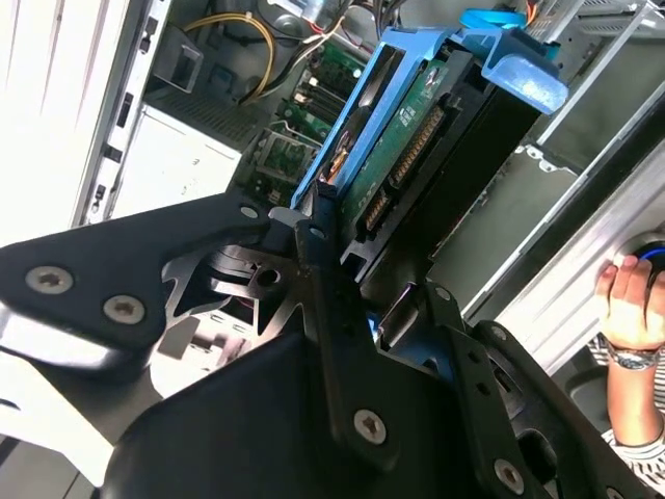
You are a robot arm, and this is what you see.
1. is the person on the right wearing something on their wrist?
yes, a watch or bracelet
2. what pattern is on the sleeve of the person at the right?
It has dark and white stripes.
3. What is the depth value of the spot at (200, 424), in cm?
6.0 cm
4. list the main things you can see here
A black gripper, an open computer case with cables and green circuit boards, a blue-framed part with a connector, and a person's hand.
